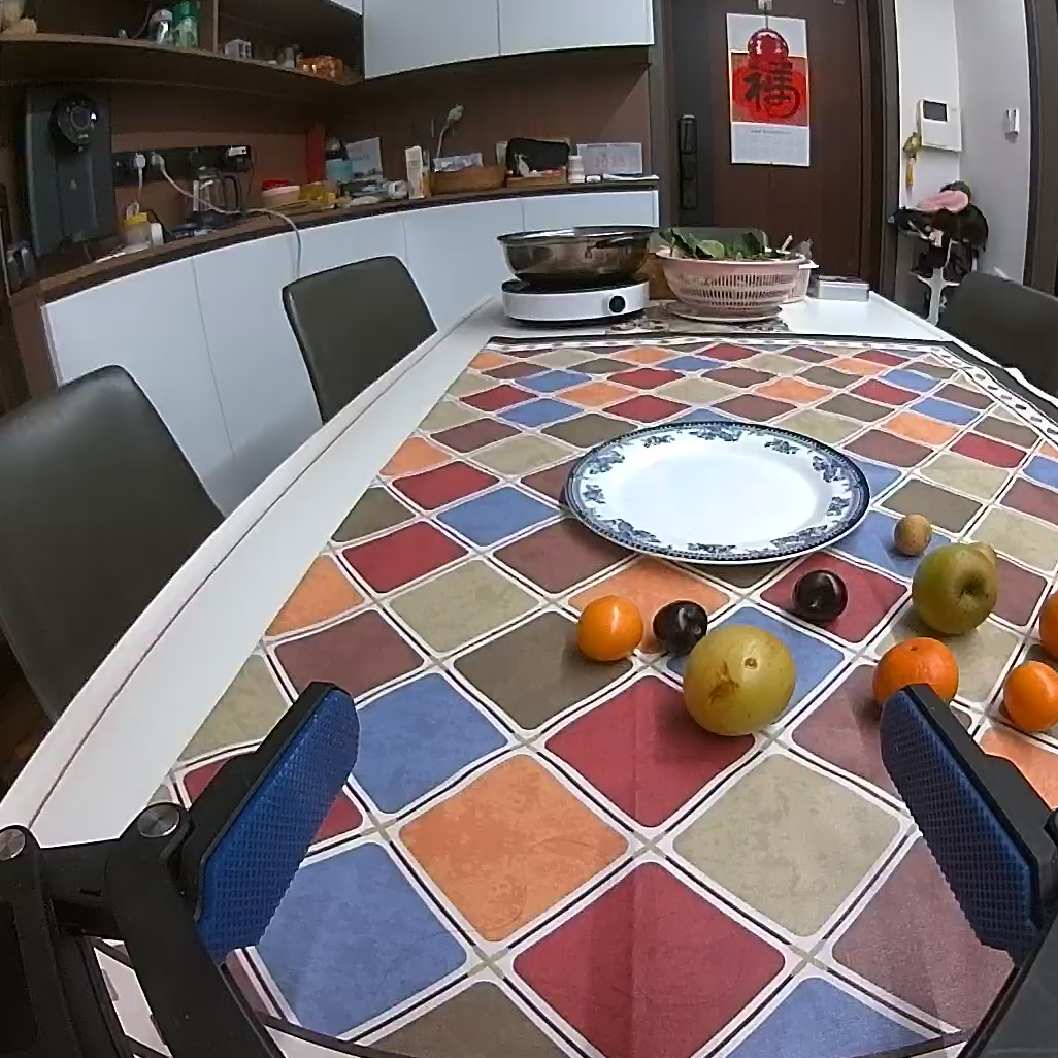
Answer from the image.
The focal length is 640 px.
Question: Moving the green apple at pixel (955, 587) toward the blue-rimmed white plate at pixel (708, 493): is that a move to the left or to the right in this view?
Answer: left

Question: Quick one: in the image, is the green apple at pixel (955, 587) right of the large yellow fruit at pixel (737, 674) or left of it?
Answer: right

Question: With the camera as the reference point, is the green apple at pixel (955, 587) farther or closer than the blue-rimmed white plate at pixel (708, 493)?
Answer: closer

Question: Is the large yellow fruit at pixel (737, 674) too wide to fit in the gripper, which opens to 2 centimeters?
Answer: yes

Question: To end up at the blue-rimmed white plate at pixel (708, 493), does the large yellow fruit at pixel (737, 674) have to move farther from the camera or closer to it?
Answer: farther

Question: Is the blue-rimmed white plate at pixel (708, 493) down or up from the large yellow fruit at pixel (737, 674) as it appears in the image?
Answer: up

